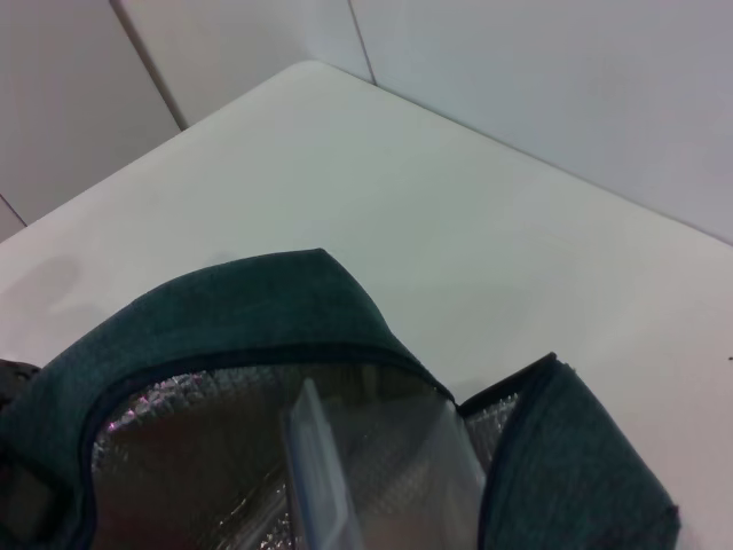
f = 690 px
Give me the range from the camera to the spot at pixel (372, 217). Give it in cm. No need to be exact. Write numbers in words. Fifty-three centimetres
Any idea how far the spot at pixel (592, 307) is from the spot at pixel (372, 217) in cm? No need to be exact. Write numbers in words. Nineteen centimetres
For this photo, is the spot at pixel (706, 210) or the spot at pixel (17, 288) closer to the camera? The spot at pixel (706, 210)
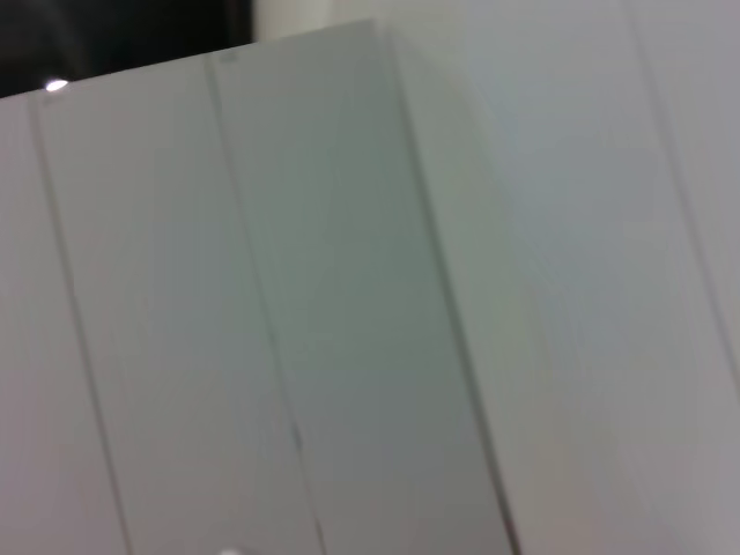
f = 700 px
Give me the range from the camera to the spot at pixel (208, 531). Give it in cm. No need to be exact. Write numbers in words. One hundred forty-one centimetres
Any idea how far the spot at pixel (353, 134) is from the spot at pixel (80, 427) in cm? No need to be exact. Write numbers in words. Eighty centimetres
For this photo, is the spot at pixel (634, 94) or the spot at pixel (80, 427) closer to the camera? The spot at pixel (634, 94)
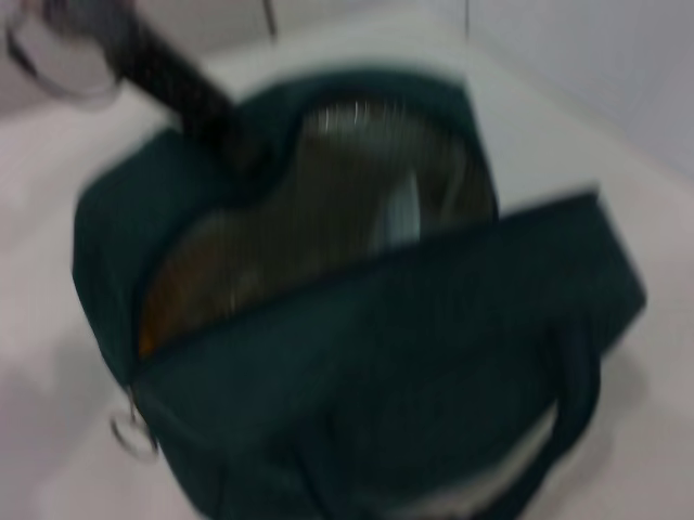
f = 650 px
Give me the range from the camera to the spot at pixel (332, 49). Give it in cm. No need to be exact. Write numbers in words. Seventy-five centimetres
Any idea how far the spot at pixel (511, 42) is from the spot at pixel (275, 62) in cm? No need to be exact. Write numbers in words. Twenty-six centimetres
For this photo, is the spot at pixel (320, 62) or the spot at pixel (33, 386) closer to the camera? The spot at pixel (33, 386)
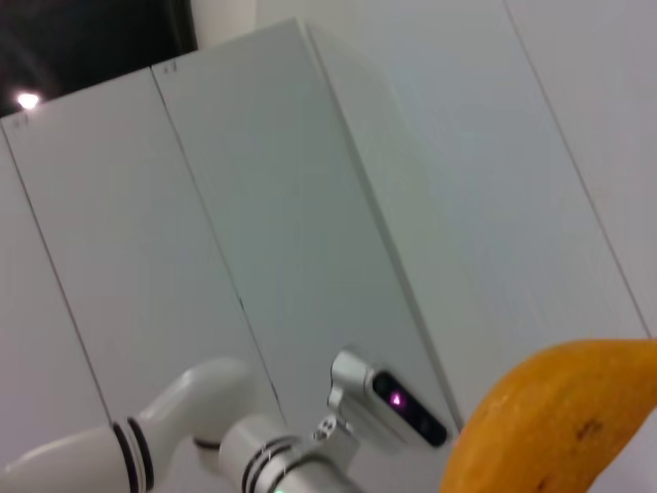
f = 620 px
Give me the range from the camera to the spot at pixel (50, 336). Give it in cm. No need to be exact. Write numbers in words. One hundred forty-three centimetres
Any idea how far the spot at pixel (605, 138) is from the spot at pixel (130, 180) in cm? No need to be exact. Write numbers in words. One hundred eleven centimetres
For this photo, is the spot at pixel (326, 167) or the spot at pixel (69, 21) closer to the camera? The spot at pixel (326, 167)
